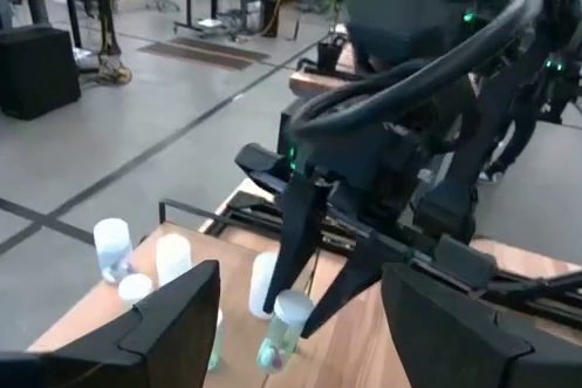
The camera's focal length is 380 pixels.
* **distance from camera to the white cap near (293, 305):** 24.3 cm
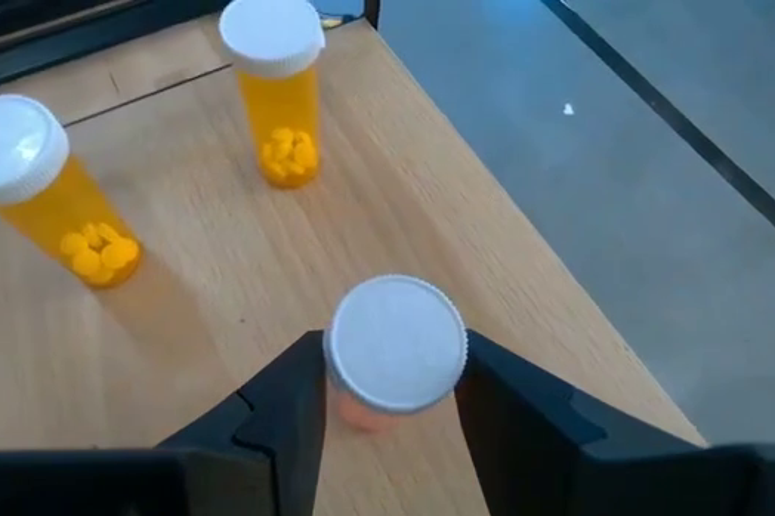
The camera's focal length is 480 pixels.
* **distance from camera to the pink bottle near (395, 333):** 8.9 cm
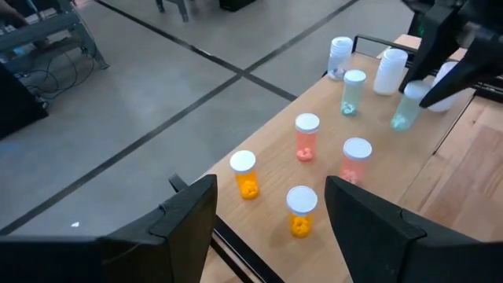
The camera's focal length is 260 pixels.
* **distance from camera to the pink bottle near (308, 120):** 28.6 cm
